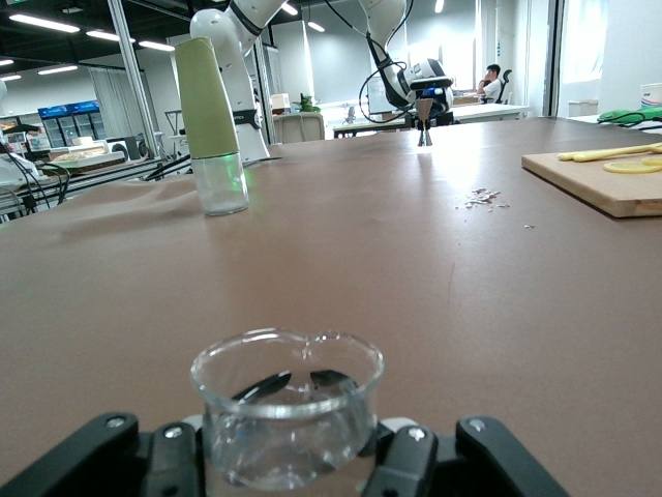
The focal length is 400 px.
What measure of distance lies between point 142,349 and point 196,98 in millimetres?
398

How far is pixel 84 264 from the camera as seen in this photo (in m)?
0.426

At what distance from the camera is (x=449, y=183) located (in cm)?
60.4

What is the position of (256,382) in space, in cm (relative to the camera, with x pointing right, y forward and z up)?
(-4.5, 23.2, -7.7)

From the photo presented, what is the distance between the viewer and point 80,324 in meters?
0.287

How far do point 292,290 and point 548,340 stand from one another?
0.173 m

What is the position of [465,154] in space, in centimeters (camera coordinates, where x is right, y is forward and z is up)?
(28.6, 86.2, 20.6)

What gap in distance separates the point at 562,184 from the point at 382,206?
22.4cm

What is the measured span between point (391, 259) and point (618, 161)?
417mm

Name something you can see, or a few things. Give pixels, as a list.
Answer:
- seated person (492, 81)

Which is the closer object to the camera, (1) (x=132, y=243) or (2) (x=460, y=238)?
(2) (x=460, y=238)

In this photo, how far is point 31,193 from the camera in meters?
1.355

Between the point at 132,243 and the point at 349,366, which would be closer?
the point at 349,366

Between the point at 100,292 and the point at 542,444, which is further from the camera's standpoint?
the point at 100,292

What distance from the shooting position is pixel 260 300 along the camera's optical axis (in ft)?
0.961

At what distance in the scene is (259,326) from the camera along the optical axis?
0.838 feet

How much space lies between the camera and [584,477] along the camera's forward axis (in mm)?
133

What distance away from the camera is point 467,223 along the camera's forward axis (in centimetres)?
41.1
